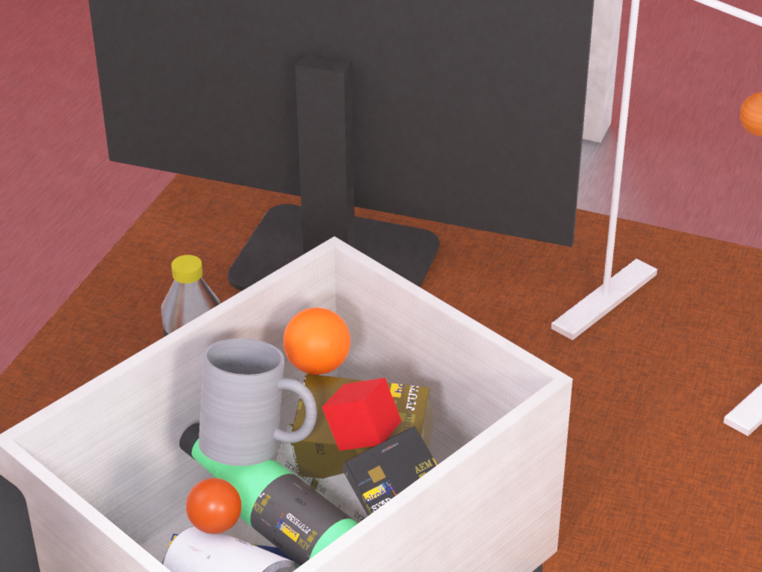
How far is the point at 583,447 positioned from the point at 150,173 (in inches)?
71.11

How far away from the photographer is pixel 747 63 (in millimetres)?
3628

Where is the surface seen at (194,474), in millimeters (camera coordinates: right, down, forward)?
(-181, 183, 1579)

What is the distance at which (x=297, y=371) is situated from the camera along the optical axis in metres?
1.627

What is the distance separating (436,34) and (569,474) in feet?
1.544

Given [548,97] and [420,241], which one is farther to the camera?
[420,241]

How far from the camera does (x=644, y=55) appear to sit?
3659 millimetres

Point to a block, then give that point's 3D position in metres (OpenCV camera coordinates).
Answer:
[362, 414], at (-0.017, 0.112, 1.423)

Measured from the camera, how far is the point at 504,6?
1640mm

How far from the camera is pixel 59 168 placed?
3.315 m

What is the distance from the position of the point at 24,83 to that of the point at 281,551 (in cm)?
233.6

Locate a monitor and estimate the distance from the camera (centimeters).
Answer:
(356, 115), 177.8 centimeters

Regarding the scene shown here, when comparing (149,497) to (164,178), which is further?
(164,178)

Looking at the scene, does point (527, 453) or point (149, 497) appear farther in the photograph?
point (149, 497)

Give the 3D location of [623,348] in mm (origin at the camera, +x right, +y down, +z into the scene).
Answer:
(267, 69, 1796)

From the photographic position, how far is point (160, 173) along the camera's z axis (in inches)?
129.86

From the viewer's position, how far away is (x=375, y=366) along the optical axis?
1.623 metres

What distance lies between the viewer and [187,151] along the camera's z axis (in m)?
1.885

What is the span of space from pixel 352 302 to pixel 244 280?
0.307 m
